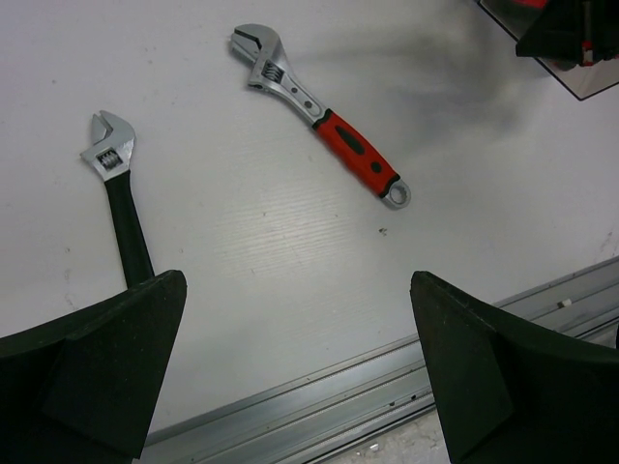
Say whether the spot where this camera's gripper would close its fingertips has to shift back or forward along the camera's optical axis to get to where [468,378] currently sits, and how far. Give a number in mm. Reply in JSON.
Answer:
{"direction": "back", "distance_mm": 54}

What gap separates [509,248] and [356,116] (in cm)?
24.1

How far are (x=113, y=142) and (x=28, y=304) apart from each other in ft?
0.49

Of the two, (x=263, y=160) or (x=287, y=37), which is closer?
(x=263, y=160)

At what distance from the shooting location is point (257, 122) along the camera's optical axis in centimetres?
38.0

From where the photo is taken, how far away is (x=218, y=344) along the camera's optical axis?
1.120ft

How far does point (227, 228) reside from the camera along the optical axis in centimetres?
35.8

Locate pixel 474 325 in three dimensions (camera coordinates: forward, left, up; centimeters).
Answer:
(9.2, -4.0, -2.2)

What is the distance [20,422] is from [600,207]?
0.62 meters

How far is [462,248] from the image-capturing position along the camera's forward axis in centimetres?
43.1

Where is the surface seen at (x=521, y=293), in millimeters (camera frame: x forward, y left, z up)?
(446, -250, -67)

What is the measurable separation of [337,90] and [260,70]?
87 mm

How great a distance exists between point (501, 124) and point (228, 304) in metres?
0.40

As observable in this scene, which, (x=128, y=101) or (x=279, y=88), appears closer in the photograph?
(x=128, y=101)

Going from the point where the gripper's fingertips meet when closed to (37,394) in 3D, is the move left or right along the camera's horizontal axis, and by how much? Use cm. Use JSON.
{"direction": "left", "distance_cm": 4.7}

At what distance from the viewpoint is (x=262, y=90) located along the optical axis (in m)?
0.39

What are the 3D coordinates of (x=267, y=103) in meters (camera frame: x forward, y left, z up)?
(0.386, 0.046, 0.136)

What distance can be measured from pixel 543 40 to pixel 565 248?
26.5cm

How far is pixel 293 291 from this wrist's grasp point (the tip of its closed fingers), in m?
0.22

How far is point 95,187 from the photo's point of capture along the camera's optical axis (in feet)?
1.08

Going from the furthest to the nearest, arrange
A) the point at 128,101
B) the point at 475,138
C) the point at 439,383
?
the point at 475,138 → the point at 128,101 → the point at 439,383

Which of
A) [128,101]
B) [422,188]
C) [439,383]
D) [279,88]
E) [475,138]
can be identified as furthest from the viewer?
[475,138]

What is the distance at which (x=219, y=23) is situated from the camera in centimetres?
38.3

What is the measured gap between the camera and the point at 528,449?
0.07 m

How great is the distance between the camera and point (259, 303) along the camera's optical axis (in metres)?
0.36

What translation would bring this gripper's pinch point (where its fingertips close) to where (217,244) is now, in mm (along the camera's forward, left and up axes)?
(203, 83, 10)

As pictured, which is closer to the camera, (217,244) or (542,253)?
(217,244)
